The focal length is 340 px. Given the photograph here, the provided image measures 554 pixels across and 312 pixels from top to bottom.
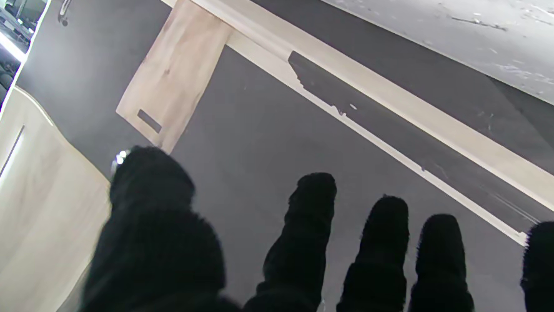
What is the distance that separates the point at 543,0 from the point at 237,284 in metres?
0.568

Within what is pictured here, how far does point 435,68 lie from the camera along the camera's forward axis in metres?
0.470

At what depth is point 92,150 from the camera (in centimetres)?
83.6

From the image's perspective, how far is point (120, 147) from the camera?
31.46 inches

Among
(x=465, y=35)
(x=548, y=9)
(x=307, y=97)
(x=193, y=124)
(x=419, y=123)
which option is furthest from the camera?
(x=193, y=124)

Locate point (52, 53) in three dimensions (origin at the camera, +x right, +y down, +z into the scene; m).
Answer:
(-0.576, -0.263, 0.967)

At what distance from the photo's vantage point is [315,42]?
585 millimetres

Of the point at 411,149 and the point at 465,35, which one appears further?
the point at 411,149

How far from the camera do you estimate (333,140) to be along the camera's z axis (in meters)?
0.559

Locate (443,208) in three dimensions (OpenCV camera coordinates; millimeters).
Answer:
(239, 74, 459)

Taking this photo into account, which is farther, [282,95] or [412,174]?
[282,95]

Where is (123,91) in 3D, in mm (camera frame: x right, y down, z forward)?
(-339, -143, 818)

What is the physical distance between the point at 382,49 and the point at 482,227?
0.301 m

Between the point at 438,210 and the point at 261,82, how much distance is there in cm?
38.4

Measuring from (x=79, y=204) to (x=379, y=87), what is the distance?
0.637m

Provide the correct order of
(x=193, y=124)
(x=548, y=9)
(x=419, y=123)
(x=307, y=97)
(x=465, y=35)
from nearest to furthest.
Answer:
1. (x=548, y=9)
2. (x=465, y=35)
3. (x=419, y=123)
4. (x=307, y=97)
5. (x=193, y=124)

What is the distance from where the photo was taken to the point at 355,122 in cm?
54.3

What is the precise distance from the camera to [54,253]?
749 mm

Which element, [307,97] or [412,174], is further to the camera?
[307,97]

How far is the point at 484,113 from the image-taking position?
433 mm

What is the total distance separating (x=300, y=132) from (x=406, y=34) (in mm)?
231

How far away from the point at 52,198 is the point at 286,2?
638 mm

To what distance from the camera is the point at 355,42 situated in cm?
55.0
